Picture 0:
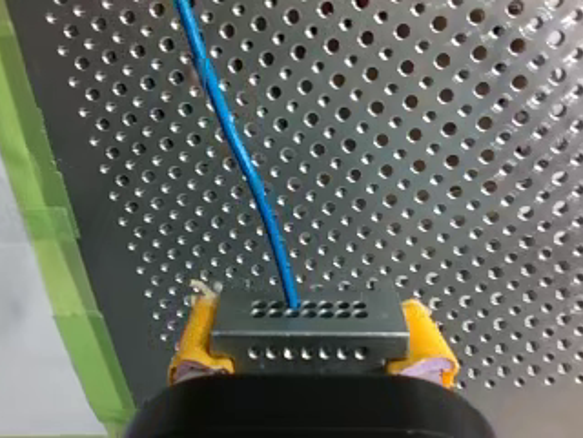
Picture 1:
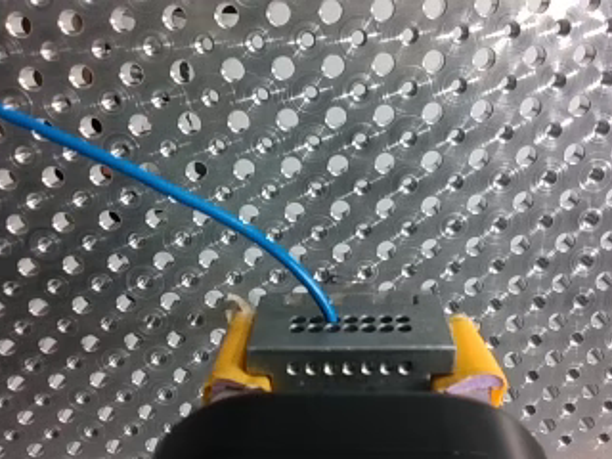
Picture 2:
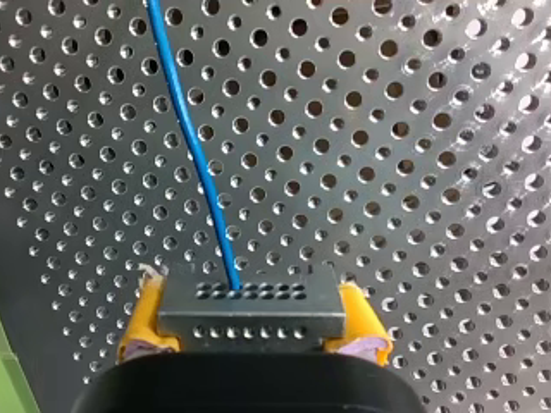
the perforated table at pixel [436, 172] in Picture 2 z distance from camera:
28 cm
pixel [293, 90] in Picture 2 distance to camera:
27 cm
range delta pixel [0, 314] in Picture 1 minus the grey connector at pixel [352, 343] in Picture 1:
16 cm
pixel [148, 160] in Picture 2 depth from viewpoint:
29 cm
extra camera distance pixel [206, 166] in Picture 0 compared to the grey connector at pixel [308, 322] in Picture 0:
26 cm
